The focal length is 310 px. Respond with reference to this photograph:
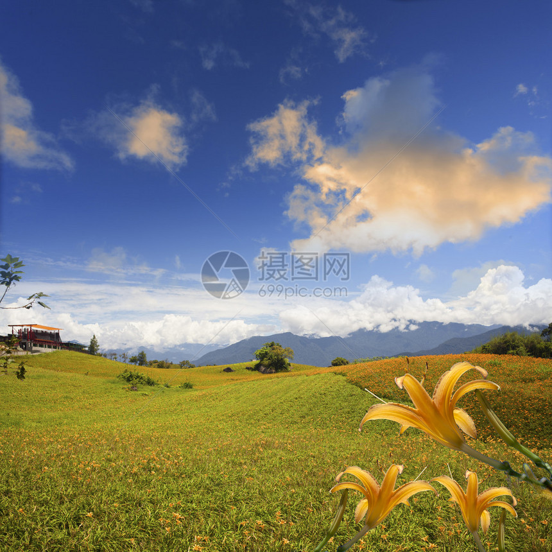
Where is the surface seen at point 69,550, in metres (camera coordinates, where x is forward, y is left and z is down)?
(3.05, 2.01, 2.67)

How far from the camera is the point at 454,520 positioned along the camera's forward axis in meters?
3.72

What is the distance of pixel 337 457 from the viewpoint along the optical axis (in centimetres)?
599

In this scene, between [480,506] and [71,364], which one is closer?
[480,506]

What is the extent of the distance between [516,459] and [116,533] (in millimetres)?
7353

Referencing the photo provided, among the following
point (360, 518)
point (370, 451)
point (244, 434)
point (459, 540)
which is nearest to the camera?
point (360, 518)

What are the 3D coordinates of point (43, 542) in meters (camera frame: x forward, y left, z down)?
(3.10, 2.29, 2.63)

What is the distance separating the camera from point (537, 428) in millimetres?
8914

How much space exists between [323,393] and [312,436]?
548cm

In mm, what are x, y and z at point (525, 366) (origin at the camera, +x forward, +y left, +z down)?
(13812, -10968, 3995)

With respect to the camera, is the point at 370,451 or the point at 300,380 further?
the point at 300,380

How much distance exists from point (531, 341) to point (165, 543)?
2684 centimetres

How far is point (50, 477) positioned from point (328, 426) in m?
7.71

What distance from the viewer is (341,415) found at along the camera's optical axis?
11.0 metres

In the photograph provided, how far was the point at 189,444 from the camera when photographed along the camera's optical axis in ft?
22.2

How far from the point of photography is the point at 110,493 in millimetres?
3965

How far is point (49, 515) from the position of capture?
3467mm

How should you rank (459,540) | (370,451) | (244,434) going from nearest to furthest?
1. (459,540)
2. (370,451)
3. (244,434)

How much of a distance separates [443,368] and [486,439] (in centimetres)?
551

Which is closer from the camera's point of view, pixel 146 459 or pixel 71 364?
pixel 146 459

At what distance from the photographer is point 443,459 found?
19.3 ft

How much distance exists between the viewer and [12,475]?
435 centimetres

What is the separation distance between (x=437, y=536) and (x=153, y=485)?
3.54 metres
